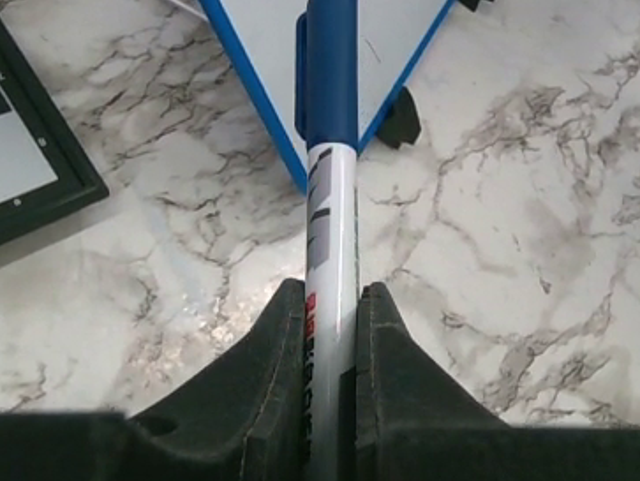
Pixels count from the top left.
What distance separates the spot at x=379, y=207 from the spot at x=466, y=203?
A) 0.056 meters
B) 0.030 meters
A
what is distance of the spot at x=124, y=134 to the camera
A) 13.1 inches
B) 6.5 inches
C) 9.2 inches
A
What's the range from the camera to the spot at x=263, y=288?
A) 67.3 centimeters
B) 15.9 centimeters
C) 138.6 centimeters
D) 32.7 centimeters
D
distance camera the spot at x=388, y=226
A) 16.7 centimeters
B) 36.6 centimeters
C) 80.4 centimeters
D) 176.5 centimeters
B
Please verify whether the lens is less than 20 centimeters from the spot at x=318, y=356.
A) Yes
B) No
A
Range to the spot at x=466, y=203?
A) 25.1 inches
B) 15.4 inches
B
